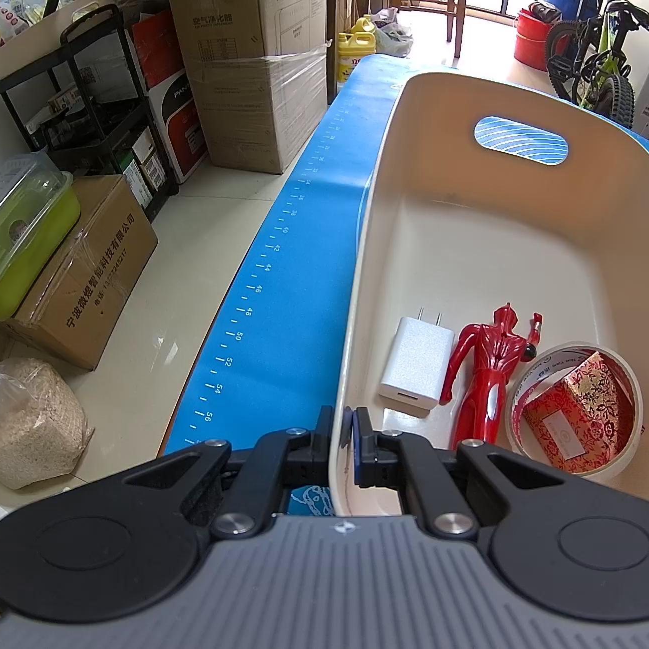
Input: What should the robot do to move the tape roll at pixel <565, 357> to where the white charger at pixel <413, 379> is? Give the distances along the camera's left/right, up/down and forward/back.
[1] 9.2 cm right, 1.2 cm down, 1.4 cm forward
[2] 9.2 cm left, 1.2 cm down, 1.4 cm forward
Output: 2
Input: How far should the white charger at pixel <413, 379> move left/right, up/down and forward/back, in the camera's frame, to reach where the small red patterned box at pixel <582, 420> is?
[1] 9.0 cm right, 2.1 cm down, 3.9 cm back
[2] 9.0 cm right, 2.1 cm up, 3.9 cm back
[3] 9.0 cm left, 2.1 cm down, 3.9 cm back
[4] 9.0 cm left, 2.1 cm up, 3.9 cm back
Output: 1
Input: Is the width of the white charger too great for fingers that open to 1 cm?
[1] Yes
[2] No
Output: 1
